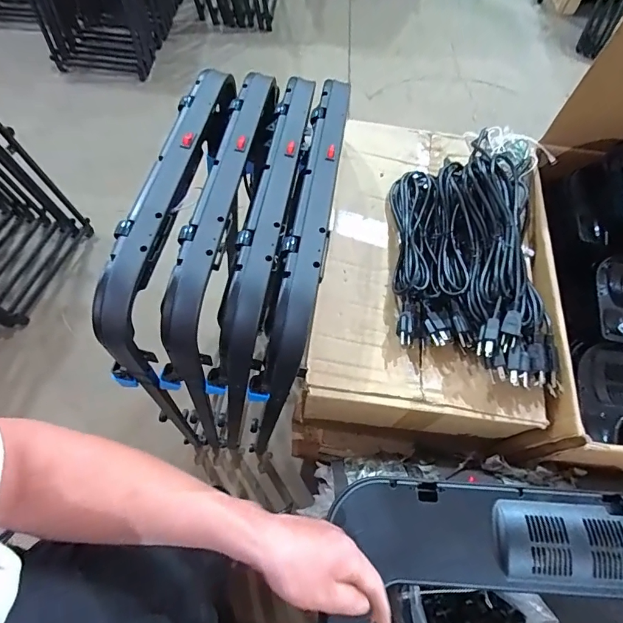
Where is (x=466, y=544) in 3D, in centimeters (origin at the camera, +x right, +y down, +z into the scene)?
(18.5, 27.9, 48.4)

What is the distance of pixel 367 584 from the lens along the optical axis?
408 mm

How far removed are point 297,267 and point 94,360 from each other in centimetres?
134.1

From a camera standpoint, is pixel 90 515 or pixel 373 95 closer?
pixel 90 515

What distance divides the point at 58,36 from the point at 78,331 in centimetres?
168.3

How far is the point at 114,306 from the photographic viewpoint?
49.0cm

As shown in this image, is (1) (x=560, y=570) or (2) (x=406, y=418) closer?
(1) (x=560, y=570)

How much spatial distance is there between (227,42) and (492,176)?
81.20 inches

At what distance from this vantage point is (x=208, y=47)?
85.40 inches

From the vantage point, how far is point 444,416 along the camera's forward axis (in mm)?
560

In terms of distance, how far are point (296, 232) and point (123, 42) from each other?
7.477 ft

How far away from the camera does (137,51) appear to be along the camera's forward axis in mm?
2063

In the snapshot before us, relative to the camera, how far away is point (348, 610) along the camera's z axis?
15.80 inches

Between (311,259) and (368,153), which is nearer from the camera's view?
(311,259)

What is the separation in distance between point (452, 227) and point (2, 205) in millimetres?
1941

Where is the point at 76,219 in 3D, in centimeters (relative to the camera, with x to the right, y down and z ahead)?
(-97.7, -38.2, 168.6)

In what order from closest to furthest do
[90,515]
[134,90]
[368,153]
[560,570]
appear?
[90,515] → [560,570] → [368,153] → [134,90]

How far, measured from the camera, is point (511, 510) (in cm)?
50.0

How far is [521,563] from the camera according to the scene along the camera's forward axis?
0.480 meters

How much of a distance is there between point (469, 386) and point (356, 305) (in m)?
0.200

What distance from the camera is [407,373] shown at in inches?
22.99

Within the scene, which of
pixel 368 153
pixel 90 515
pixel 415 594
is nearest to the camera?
pixel 90 515

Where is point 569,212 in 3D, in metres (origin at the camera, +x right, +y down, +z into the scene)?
(0.435, -0.167, 0.681)
